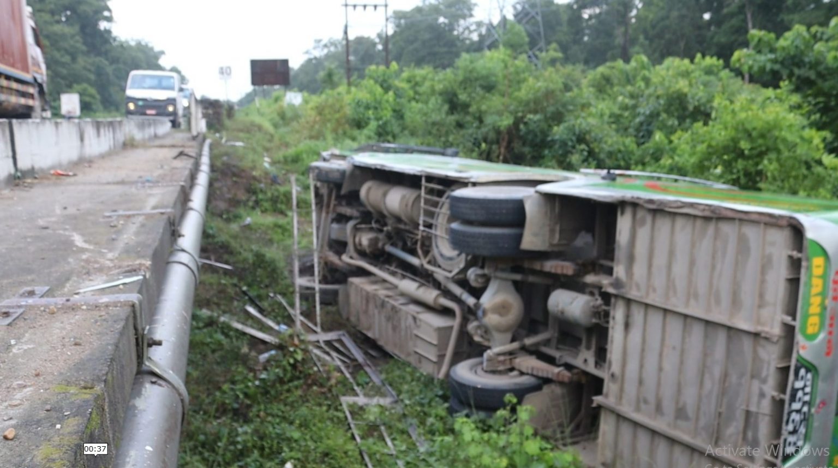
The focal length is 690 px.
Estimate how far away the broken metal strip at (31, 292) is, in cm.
300.4
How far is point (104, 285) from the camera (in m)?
3.12
